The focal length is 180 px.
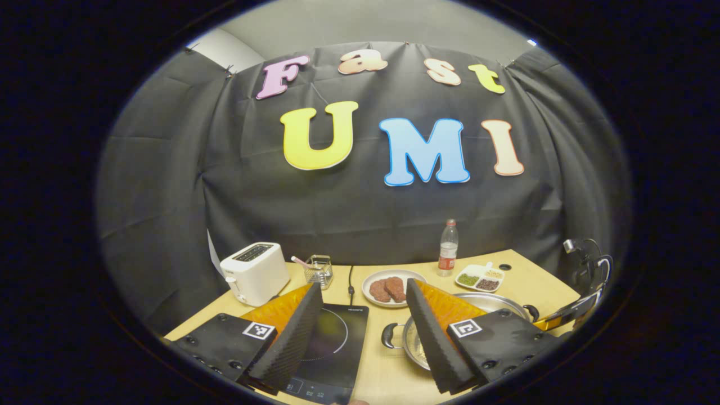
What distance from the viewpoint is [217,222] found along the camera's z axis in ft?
2.400

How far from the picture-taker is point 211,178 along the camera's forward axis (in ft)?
2.303

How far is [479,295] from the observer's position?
0.338 metres

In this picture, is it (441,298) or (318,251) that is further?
(318,251)

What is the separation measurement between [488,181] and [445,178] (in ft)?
0.684

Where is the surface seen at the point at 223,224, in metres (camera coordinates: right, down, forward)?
(-0.714, 0.108, 0.738)

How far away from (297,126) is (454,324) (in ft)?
2.720

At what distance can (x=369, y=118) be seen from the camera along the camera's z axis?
0.659 m

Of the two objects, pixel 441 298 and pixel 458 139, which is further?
pixel 458 139

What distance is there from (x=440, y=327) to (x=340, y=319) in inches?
14.73

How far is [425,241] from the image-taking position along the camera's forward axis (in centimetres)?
69.6

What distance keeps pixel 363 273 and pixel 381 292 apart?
16.6cm

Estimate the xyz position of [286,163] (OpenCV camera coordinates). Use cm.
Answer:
(-30.8, -20.0, 69.0)

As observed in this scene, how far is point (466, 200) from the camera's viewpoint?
640 millimetres

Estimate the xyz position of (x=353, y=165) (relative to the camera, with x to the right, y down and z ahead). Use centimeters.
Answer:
(-2.5, -17.7, 67.9)

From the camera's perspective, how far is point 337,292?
55.1 cm

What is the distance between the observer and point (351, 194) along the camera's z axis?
69.5 cm

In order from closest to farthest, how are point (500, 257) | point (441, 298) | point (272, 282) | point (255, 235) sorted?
1. point (441, 298)
2. point (272, 282)
3. point (500, 257)
4. point (255, 235)

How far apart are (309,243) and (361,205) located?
303 mm

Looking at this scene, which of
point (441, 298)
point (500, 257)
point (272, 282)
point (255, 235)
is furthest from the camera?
point (255, 235)

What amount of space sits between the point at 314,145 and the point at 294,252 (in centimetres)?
54.7

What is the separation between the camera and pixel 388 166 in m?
0.669

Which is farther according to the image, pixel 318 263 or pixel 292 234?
pixel 292 234
